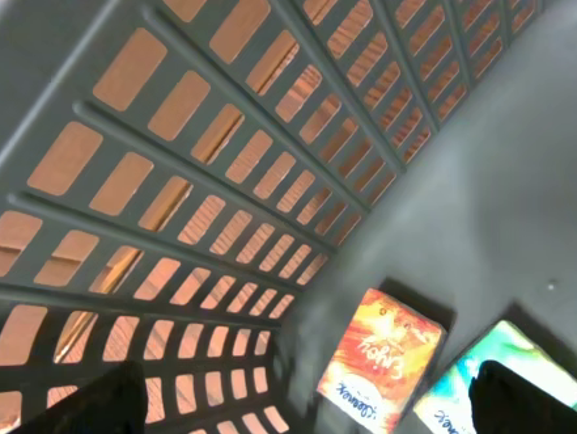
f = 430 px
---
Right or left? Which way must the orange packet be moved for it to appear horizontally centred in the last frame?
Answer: Left.
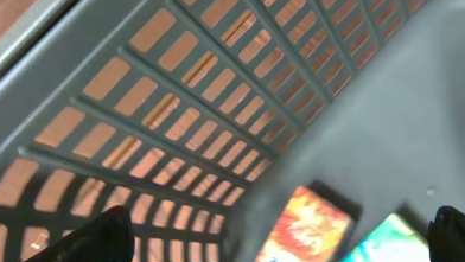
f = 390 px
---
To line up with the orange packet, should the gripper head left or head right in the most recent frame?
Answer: Right.
